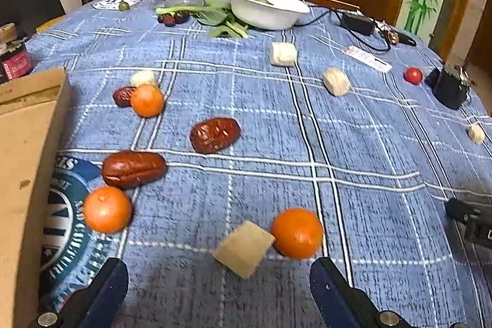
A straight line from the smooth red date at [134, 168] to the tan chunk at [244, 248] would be 3.9 inches long.
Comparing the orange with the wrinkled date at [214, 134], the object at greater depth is the wrinkled date.
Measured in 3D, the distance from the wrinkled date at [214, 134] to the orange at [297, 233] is 4.1 inches.
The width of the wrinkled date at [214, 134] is 1.1 inches.
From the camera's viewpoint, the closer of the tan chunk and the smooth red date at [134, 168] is the tan chunk.
